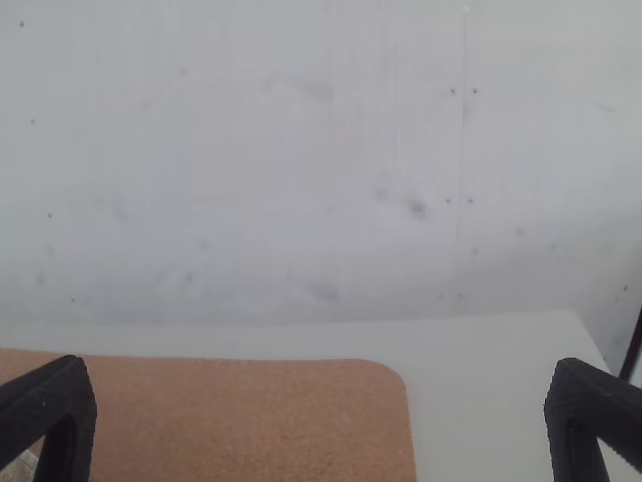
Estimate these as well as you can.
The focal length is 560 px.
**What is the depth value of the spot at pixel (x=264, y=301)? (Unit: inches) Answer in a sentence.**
The z-distance from the camera to the spot at pixel (x=264, y=301) is 33.3 in.

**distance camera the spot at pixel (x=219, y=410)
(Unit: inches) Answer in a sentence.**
The spot at pixel (x=219, y=410) is at a depth of 15.6 in.

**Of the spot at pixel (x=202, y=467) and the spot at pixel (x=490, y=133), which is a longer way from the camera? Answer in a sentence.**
Of the two, the spot at pixel (x=202, y=467) and the spot at pixel (x=490, y=133), the farther is the spot at pixel (x=490, y=133).

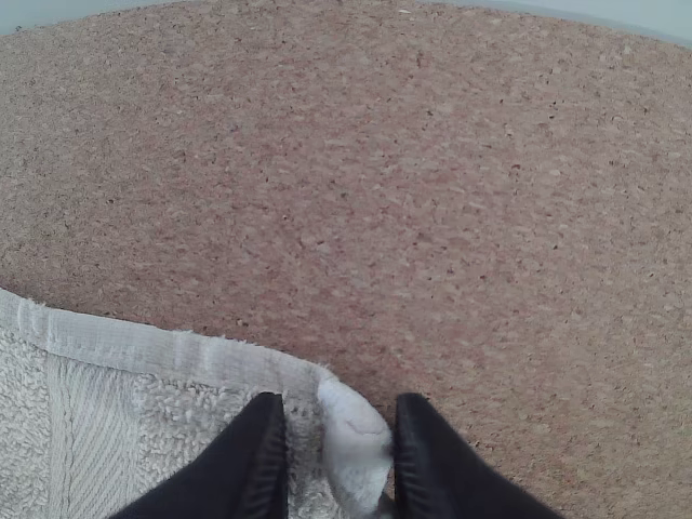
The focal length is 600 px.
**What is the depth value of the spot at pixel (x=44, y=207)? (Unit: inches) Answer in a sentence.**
The z-distance from the camera to the spot at pixel (x=44, y=207) is 4.8 in.

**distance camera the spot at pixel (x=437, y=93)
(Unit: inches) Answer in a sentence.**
The spot at pixel (x=437, y=93) is at a depth of 4.2 in.

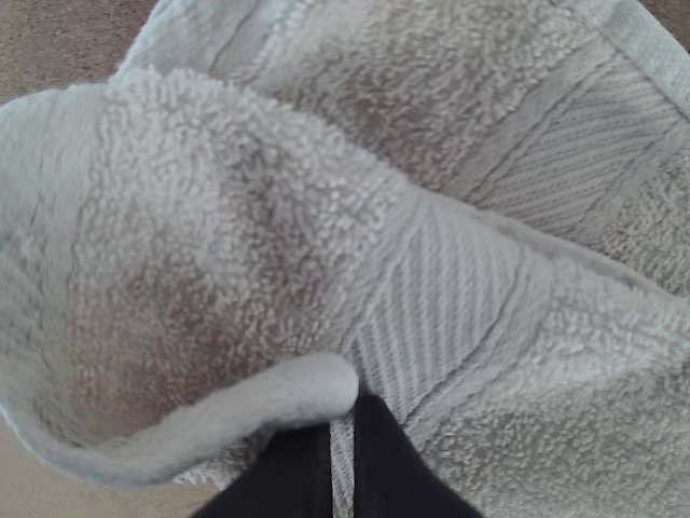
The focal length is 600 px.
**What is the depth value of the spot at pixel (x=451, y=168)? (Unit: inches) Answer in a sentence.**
The z-distance from the camera to the spot at pixel (x=451, y=168) is 4.1 in.

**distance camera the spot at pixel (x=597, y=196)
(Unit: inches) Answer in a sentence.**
The spot at pixel (x=597, y=196) is at a depth of 4.0 in.

